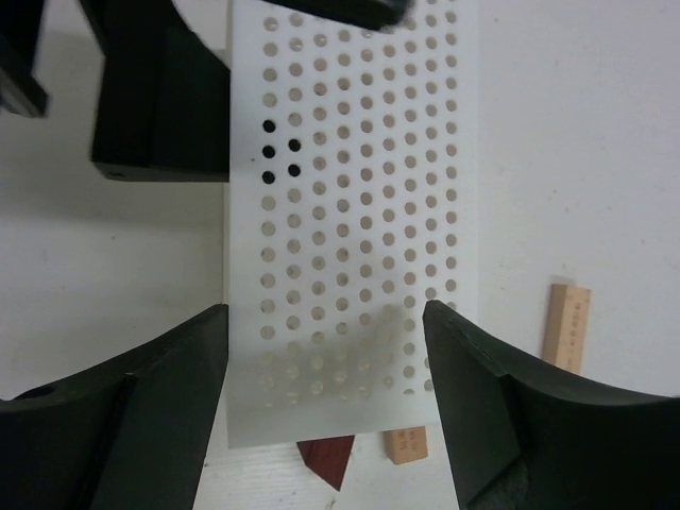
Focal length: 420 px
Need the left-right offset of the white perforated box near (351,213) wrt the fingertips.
Right 9mm.
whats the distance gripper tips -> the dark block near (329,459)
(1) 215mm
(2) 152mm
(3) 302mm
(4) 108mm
2
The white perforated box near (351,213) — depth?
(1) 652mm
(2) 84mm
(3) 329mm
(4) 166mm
4
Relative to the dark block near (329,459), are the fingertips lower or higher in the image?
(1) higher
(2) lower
1
